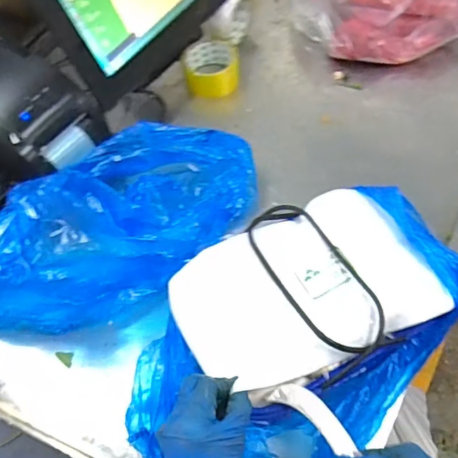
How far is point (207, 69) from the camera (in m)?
0.851
